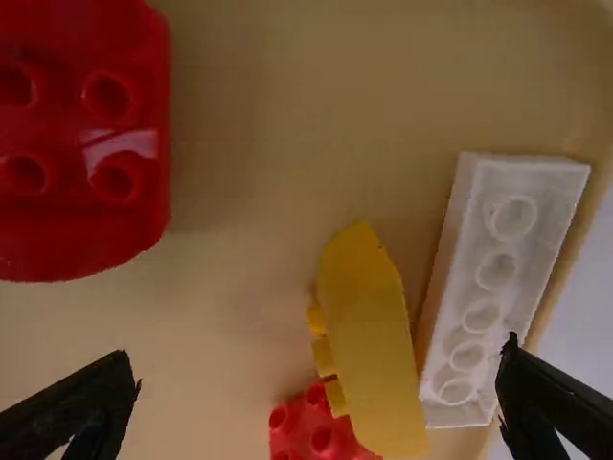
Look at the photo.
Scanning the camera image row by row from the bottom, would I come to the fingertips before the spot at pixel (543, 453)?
No.
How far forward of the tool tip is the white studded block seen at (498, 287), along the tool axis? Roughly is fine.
1 in.
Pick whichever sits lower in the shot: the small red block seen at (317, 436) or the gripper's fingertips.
The small red block seen at (317, 436).
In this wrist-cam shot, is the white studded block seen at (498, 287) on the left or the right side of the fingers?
Right.
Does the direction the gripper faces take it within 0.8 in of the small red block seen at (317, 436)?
No.
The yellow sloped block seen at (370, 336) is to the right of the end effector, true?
Yes.
